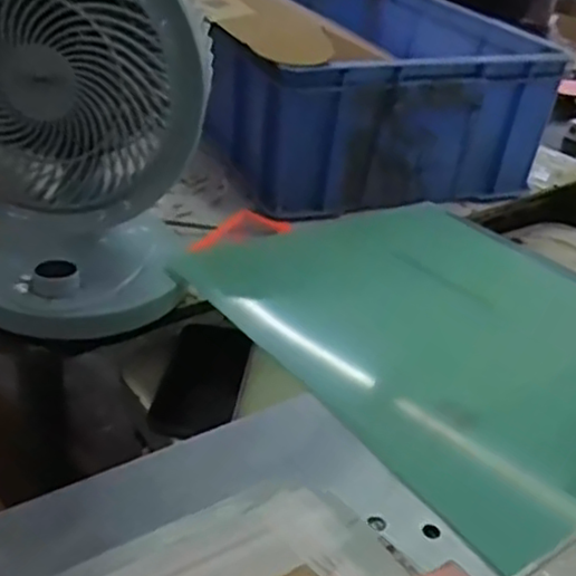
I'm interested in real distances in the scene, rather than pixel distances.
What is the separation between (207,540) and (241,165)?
0.550 m

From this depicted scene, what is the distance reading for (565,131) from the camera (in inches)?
46.66

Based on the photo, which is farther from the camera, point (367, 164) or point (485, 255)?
point (367, 164)

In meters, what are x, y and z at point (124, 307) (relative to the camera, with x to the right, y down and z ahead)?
(-0.133, 0.016, 0.605)

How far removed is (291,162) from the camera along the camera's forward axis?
0.790m

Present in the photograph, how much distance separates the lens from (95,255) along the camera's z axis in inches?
24.26

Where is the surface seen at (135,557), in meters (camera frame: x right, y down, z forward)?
(-0.077, 0.137, 0.373)

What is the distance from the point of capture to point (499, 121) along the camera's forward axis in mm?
844

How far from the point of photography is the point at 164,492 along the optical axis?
0.404 meters

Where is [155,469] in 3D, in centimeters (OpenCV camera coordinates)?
(-7.4, 10.2, 41.6)

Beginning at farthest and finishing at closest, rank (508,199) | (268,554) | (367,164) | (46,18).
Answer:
(508,199), (367,164), (46,18), (268,554)

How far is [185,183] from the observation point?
863mm

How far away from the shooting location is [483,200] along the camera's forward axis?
896mm

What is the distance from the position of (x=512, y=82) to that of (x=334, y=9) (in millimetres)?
372

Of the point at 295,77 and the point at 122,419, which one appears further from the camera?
the point at 122,419

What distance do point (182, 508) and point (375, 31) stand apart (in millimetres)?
889

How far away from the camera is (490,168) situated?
0.876 m

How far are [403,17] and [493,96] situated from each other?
34.0cm

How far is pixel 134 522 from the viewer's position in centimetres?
38.7

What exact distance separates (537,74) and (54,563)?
701 millimetres

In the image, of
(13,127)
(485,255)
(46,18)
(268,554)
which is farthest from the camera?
(485,255)

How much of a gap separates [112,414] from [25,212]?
49.1cm

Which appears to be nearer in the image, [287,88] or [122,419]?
[287,88]
